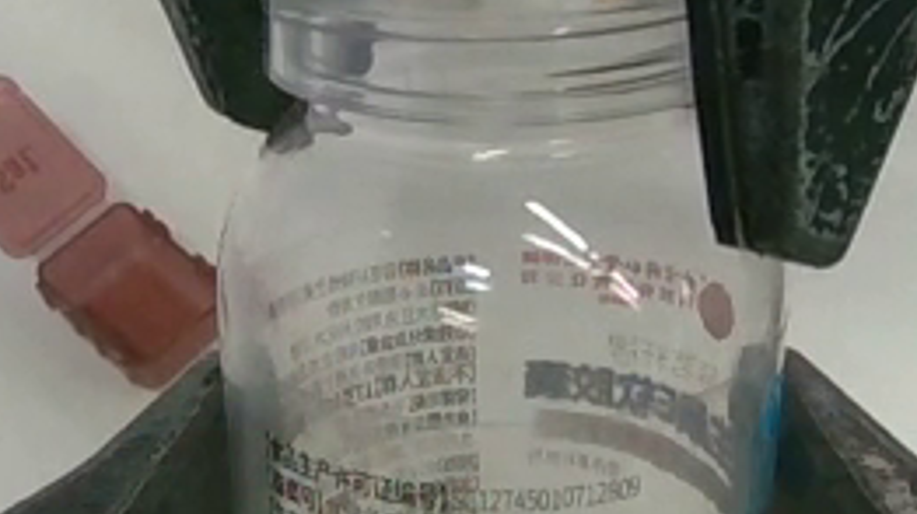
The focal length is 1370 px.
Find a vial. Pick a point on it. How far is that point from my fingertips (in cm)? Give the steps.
Where the fingertips would meet: pixel (506, 380), depth ≈ 14.9 cm
Vial: pixel (502, 354), depth ≈ 10.2 cm
Ahead = object depth - fingertip depth = 10.2 - 14.9 = -4.7 cm
Right of the fingertips ≈ 0.0 cm
Down from the fingertips ≈ -0.8 cm
Total distance = √(ahead² + right² + down²) = √((-4.7)² + 0.0² + (-0.8)²) = 4.8 cm
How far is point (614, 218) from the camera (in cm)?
10.2
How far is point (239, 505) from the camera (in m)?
0.120
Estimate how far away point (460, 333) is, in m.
0.101
